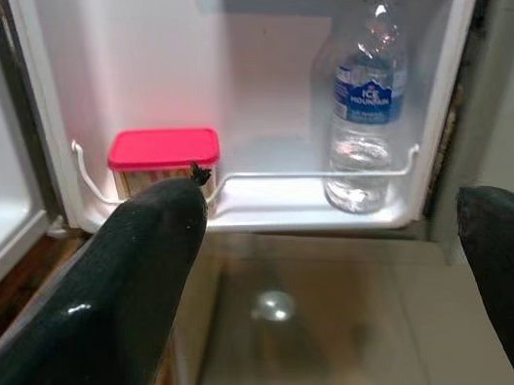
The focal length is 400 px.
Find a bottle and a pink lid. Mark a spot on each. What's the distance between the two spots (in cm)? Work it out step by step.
Bottle: pixel (370, 48), depth ~ 31.9 cm
Pink lid: pixel (164, 148), depth ~ 33.0 cm
Offset across the image ~ 18.9 cm
Depth offset = 33.0 - 31.9 = 1.1 cm
Distance = sqrt(offset across the image**2 + depth offset**2) = sqrt(18.9**2 + 1.1**2) = 18.9 cm
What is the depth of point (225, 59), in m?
0.339
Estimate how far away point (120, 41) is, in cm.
31.8
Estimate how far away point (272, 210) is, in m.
0.360
